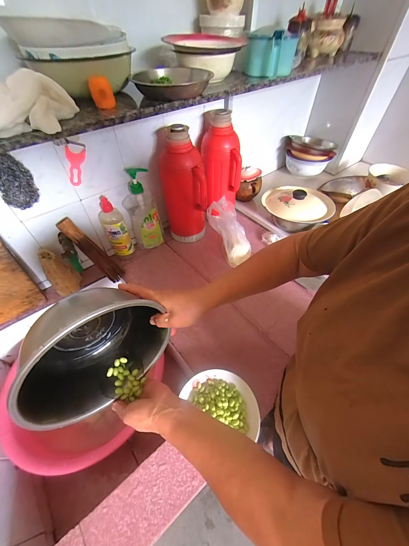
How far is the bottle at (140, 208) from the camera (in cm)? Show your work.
Opposite edges: (130, 167), (151, 248)
Actual size: about 27.4 cm
Size in pixels = sqrt((151 - 130)^2 + (248 - 167)^2) = 84 px
Focal length: about 220 px
Distance from the camera = focal length * actual size / size in pixels = 220 * 27.4 / 84 = 71.8 cm
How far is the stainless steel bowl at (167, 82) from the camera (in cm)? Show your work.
Opposite edges: (131, 81), (213, 77)
Actual size: about 16.8 cm
Size in pixels = sqrt((213 - 131)^2 + (81 - 77)^2) = 82 px
Distance from the camera = focal length * actual size / size in pixels = 220 * 16.8 / 82 = 45.1 cm
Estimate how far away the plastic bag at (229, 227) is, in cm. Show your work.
Opposite edges: (214, 201), (243, 262)
Actual size: about 21.9 cm
Size in pixels = sqrt((243 - 214)^2 + (262 - 201)^2) = 68 px
Distance from the camera = focal length * actual size / size in pixels = 220 * 21.9 / 68 = 70.9 cm
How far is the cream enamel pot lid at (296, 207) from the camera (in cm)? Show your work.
Opposite edges: (261, 198), (335, 212)
Actual size: about 27.4 cm
Size in pixels = sqrt((335 - 261)^2 + (212 - 198)^2) = 75 px
Distance from the camera = focal length * actual size / size in pixels = 220 * 27.4 / 75 = 80.4 cm
